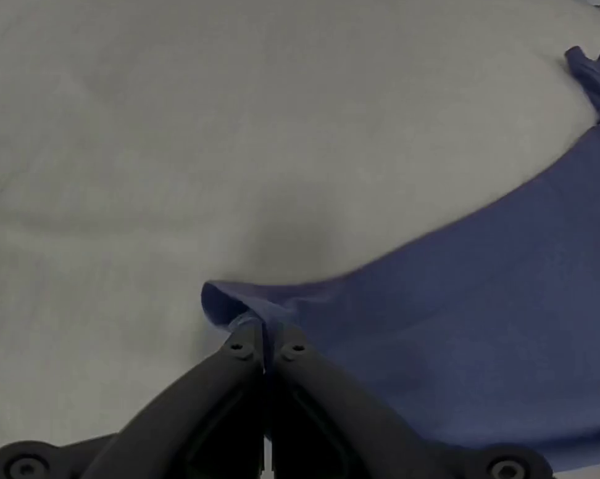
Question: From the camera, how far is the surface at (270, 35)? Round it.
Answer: Around 31 centimetres.

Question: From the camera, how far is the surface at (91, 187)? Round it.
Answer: Around 20 centimetres.

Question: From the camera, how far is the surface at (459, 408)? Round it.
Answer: Around 16 centimetres.

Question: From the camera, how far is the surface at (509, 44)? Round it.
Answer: Around 36 centimetres.

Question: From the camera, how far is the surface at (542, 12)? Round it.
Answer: Around 47 centimetres.

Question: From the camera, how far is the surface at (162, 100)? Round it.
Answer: Around 24 centimetres.

